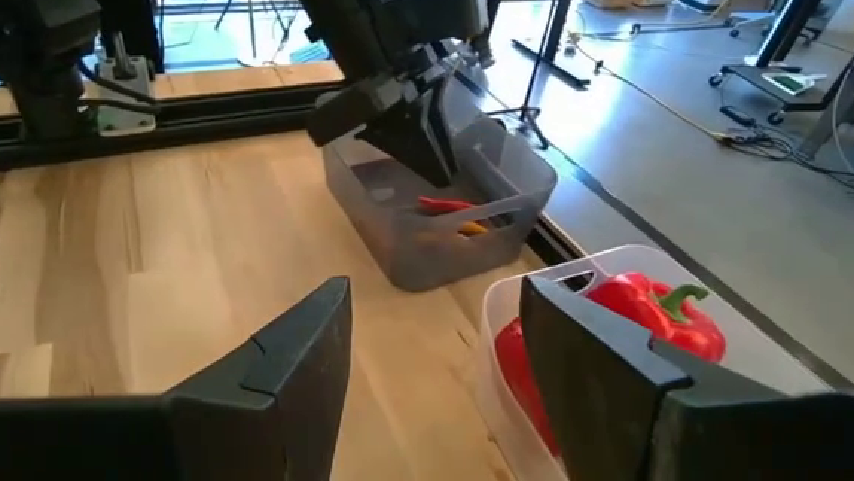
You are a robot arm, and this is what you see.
Would it be wrong to say the small red pepper located at x=653, y=304 is in the left half of the picture? yes
If only the right half of the picture were kept, would the small red pepper located at x=653, y=304 be cropped out? no
